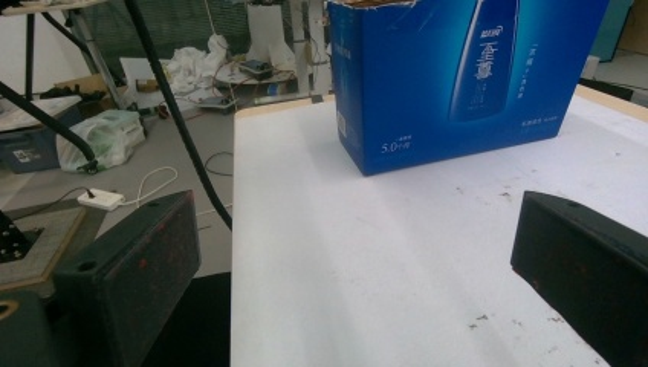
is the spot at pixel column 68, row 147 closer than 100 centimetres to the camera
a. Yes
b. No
b
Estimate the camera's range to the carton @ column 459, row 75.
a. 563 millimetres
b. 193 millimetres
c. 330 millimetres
c
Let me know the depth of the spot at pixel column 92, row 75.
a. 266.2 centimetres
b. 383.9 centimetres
a
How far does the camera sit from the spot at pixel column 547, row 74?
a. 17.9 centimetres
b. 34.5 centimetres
b
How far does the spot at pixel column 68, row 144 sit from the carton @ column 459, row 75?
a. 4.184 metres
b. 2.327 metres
b
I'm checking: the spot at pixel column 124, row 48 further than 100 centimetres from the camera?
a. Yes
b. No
a
